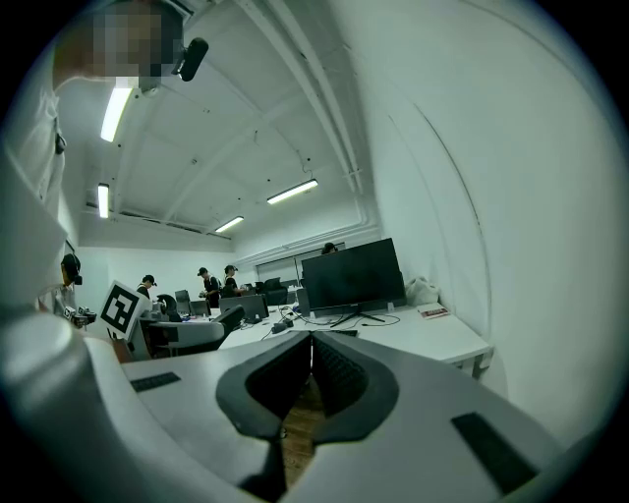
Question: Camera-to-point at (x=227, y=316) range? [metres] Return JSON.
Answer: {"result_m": 0.20}

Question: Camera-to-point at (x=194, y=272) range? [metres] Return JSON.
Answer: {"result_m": 3.65}

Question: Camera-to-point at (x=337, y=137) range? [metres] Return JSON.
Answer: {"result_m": 1.78}

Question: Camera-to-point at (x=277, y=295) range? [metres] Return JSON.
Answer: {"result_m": 2.02}

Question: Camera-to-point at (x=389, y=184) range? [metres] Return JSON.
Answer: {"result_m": 1.55}

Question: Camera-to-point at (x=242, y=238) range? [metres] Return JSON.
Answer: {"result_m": 4.74}

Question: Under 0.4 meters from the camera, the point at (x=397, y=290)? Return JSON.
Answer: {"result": false}

